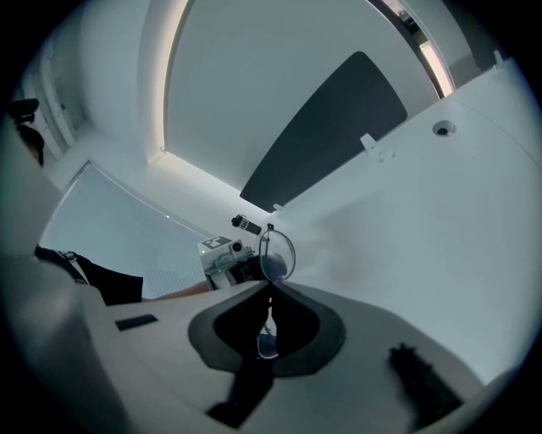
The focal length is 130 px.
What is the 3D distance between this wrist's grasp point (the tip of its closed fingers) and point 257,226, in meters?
0.753

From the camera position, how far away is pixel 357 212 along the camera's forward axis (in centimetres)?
29.6

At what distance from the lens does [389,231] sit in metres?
0.206

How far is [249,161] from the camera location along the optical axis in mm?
687

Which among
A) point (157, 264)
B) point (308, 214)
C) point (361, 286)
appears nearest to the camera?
point (361, 286)

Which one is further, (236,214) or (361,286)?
(236,214)

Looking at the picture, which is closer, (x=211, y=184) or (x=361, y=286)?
(x=361, y=286)

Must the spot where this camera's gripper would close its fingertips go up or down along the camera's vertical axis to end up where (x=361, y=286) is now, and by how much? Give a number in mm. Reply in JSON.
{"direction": "down", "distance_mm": 87}

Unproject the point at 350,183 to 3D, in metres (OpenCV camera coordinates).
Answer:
(0.246, -0.105, 0.360)

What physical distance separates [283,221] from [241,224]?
294 mm

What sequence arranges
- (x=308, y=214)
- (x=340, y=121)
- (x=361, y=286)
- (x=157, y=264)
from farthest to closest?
(x=157, y=264), (x=308, y=214), (x=340, y=121), (x=361, y=286)

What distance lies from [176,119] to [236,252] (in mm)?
816

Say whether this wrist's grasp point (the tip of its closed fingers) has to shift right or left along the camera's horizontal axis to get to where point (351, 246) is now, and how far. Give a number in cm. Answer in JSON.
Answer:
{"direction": "right", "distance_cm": 19.5}

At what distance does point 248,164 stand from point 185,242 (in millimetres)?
606

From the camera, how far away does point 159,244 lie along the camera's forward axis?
618 millimetres

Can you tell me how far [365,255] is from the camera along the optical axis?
0.230 m

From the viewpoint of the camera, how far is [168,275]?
602 mm

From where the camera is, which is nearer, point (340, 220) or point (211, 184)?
point (340, 220)

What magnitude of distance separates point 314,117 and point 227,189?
28.95 inches

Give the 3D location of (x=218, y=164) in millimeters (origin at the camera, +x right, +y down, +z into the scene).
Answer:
(-345, -337, 748)

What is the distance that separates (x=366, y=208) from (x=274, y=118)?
1.616ft

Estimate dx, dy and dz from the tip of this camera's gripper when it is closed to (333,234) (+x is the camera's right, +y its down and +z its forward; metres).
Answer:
(0.179, -0.003, 0.231)

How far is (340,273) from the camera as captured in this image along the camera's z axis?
0.262 meters

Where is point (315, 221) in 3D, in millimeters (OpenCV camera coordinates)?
(150, 17, 428)

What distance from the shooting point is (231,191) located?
2.931 ft

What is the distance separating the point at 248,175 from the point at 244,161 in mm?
108

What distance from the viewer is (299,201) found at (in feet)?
1.935
